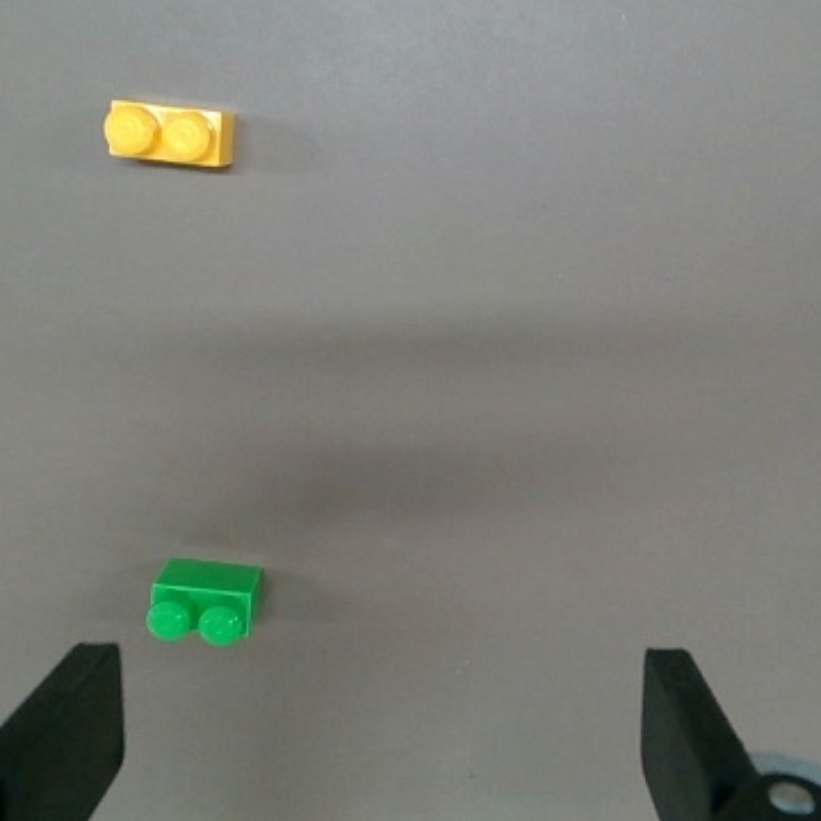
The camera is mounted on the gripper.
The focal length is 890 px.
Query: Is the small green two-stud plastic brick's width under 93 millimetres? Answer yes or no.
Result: Yes
